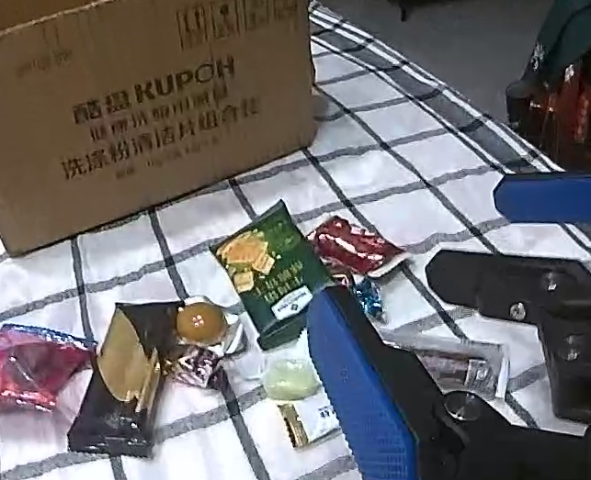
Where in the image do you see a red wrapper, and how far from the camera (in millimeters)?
[356,244], 324 millimeters

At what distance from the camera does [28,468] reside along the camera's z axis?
0.234m

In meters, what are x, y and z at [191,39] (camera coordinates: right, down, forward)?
(-0.058, -0.115, 0.308)

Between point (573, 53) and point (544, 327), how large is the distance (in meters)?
0.486

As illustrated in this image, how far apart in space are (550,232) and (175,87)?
25.8 centimetres

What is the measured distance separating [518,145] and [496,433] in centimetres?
37.0

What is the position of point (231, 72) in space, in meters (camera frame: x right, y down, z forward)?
(-0.038, -0.103, 0.338)

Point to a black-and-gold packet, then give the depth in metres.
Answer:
(126, 382), 0.261 metres

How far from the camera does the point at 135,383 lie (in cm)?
25.9

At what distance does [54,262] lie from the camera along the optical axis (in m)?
0.337

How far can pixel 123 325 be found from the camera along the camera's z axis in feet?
0.945

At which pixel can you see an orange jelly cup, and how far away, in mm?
[204,319], 290 mm

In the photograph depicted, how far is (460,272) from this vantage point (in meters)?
0.168

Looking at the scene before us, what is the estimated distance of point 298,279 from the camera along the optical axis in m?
0.297

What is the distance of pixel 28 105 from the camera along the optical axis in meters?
0.276

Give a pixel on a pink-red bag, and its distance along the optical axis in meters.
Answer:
[20, 363], 0.248 meters

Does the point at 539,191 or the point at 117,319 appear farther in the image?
the point at 117,319

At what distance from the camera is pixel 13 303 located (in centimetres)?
31.1

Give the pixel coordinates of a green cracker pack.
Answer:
[268,272]

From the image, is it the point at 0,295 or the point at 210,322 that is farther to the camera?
the point at 0,295

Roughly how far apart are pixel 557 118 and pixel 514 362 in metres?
0.354

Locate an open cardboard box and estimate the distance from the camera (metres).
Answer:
(135, 93), 0.309 metres
